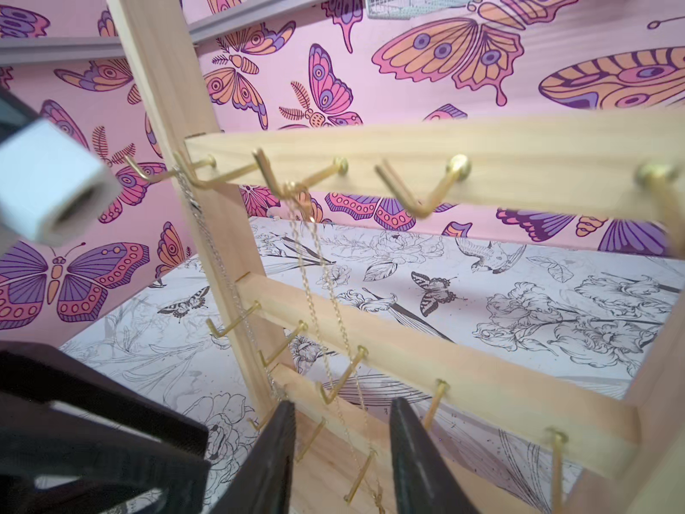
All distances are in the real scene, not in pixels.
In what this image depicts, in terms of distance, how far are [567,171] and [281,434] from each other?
3.78 inches

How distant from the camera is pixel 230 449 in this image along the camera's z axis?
0.956ft

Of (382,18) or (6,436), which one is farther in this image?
(382,18)

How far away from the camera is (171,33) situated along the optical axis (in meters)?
0.145

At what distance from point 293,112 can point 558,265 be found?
0.554 m

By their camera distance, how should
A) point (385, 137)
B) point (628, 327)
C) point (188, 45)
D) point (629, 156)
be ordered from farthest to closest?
point (628, 327) → point (188, 45) → point (385, 137) → point (629, 156)

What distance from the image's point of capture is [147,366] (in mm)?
403

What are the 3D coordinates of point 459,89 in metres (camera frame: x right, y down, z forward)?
(0.186, -0.249, 0.456)

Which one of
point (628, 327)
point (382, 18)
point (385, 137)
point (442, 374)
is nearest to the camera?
point (385, 137)

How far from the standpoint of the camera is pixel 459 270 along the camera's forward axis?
1.513 ft

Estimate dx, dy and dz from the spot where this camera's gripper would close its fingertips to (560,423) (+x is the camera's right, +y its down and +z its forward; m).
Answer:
(0.075, 0.005, 0.006)

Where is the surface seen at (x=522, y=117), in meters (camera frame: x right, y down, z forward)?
(0.046, -0.033, 0.073)

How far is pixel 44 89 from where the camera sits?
477 millimetres

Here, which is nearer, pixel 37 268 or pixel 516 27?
pixel 516 27

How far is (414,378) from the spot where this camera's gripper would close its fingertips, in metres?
0.052

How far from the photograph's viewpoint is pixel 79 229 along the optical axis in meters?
0.109

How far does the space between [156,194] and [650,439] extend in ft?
2.570

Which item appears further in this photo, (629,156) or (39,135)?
(39,135)

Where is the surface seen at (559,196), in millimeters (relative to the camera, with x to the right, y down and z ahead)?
(55, -14, 73)

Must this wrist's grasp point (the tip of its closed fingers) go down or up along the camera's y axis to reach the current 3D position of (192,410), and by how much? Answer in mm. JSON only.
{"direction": "down", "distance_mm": 116}

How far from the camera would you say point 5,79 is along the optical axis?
440 mm

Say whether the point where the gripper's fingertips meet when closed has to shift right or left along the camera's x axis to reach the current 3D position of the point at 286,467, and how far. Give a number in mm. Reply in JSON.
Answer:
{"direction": "left", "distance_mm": 17}

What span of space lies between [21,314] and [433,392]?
68.6 cm

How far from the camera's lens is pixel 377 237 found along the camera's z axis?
23.12 inches

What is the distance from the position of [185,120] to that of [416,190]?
5.38 inches

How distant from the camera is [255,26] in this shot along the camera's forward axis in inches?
22.12

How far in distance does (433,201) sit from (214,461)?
0.324 metres
